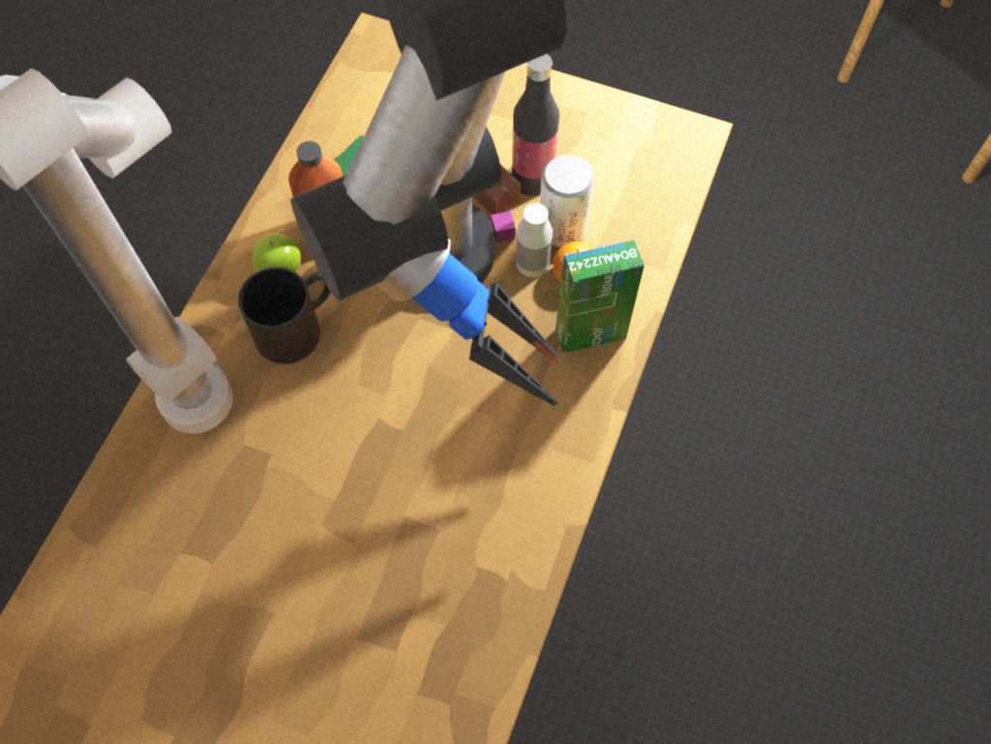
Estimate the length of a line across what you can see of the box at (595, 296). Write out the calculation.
Physical size ≈ 9.7 cm
Edge pixels: (559, 305), (639, 287)
Apparent size = √((639 - 559)² + (305 - 287)²) = 82 px
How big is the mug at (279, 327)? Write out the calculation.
Physical size ≈ 12.0 cm
Edge pixels: (275, 363), (287, 269)
Apparent size = √((287 - 275)² + (363 - 269)²) = 95 px
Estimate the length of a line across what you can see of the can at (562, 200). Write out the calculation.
Physical size ≈ 6.3 cm
Edge pixels: (540, 198), (589, 204)
Apparent size = √((589 - 540)² + (204 - 198)²) = 49 px
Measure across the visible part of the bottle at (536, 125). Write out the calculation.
Physical size ≈ 5.8 cm
Edge pixels: (513, 124), (559, 126)
Apparent size = √((559 - 513)² + (126 - 124)²) = 46 px
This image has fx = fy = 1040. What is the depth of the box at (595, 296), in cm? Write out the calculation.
Distance from the camera = focal length × physical size / apparent size = 1040 × 9.7 / 82 = 123.0 cm
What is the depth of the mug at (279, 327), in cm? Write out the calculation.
Distance from the camera = focal length × physical size / apparent size = 1040 × 12.0 / 95 = 131.4 cm
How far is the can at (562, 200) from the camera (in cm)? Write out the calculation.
Distance from the camera = focal length × physical size / apparent size = 1040 × 6.3 / 49 = 133.7 cm
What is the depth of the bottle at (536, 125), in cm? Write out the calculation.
Distance from the camera = focal length × physical size / apparent size = 1040 × 5.8 / 46 = 131.1 cm
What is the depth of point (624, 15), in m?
2.575
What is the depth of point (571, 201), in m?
1.303
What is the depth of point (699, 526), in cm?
199.9
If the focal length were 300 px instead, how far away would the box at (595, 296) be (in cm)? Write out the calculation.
Distance from the camera = focal length × physical size / apparent size = 300 × 9.7 / 82 = 35.5 cm
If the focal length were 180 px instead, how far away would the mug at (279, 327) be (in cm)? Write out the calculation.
Distance from the camera = focal length × physical size / apparent size = 180 × 12.0 / 95 = 22.7 cm
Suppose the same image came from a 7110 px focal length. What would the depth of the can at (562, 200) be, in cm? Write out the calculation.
Distance from the camera = focal length × physical size / apparent size = 7110 × 6.3 / 49 = 914.1 cm
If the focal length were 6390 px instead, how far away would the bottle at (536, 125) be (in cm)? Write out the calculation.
Distance from the camera = focal length × physical size / apparent size = 6390 × 5.8 / 46 = 805.7 cm
